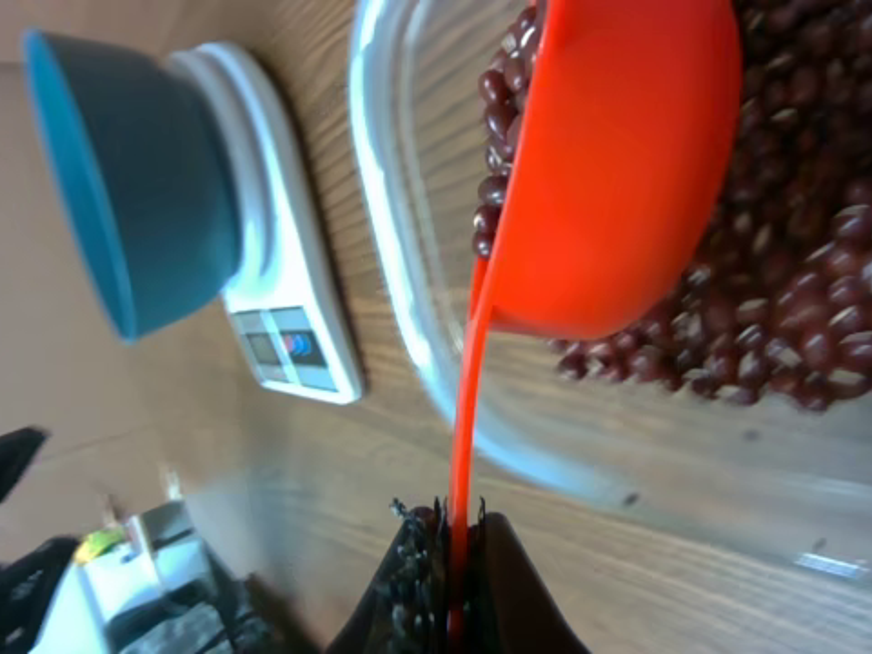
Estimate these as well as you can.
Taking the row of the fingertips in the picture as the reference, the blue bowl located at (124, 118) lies above it.
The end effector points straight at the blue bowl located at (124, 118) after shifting 15.9 cm to the left and 4.6 cm up.
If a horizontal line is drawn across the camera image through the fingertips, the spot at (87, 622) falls below it.
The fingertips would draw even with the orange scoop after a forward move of 2.3 cm.
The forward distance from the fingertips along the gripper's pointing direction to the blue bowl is 20.6 cm.
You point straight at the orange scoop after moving 2.4 cm to the right and 6.4 cm up.
